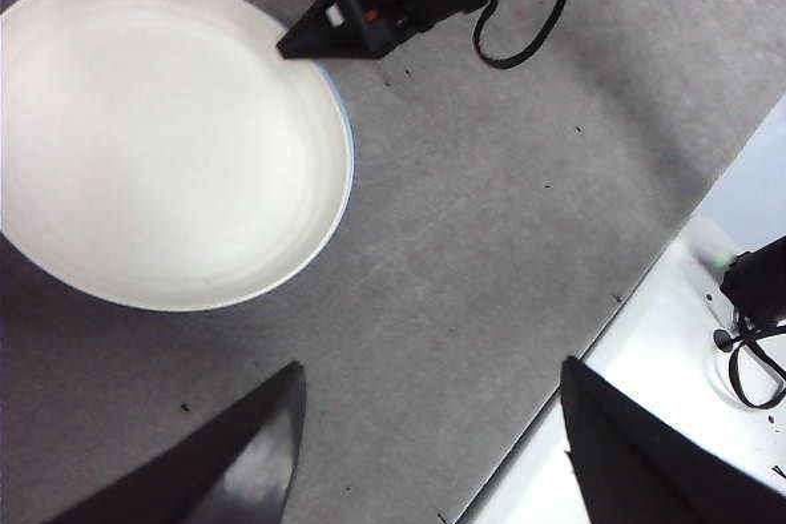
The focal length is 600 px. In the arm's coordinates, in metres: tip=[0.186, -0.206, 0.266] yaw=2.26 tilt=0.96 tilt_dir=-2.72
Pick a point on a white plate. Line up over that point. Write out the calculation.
White plate: pixel (178, 158)
Spot straight below the gripper: (277, 518)
Offset right in the image ≈ -0.084 m
Offset up in the image ≈ 0.176 m
Image right, in the arm's axes = (cos(yaw), sin(yaw)) = (cos(2.26), sin(2.26)) = (-0.636, 0.772)
Image up, in the arm's axes = (-sin(yaw), cos(yaw)) = (-0.772, -0.636)
Move = offset right × image right + offset up × image up = -0.084 × (-0.636, 0.772) + 0.176 × (-0.772, -0.636) = (-0.082, -0.177) m
Goal = tip + move = (0.186, -0.206) + (-0.082, -0.177) = (0.104, -0.383) m
Distance to move = √((-0.082)² + (-0.177)²) = 0.195 m
Lined up before moving (within 0.02 m)? 0.195 ≥ 0.02, so no
